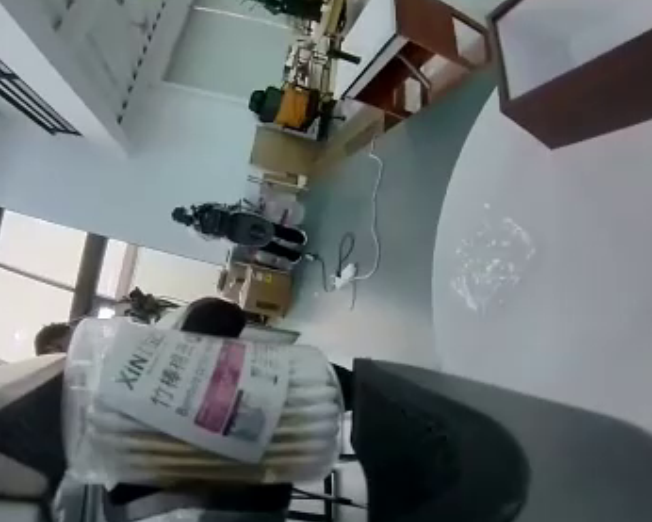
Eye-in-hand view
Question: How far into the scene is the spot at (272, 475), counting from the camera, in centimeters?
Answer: approximately 7.2 centimeters

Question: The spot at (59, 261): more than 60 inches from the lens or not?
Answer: yes

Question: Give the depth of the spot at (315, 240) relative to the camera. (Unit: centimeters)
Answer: approximately 294.8 centimeters

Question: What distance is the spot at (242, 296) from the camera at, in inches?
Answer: approximately 125.0 inches

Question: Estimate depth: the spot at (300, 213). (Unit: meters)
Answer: approximately 3.496 meters

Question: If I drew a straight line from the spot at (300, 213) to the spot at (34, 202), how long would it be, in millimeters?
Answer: approximately 3814 millimeters

